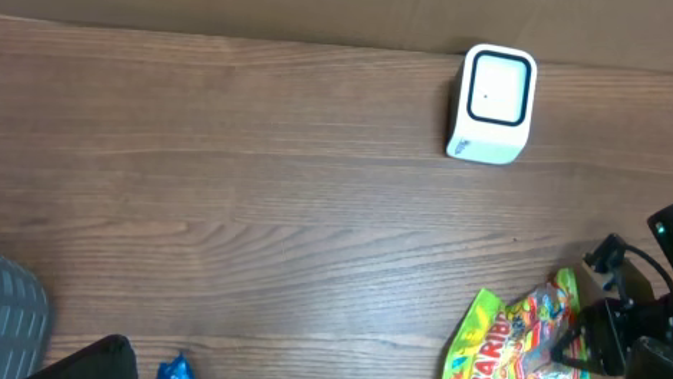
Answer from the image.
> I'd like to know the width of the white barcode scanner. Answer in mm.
94 millimeters
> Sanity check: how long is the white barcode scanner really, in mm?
138 millimeters
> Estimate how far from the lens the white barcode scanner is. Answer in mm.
551 millimeters
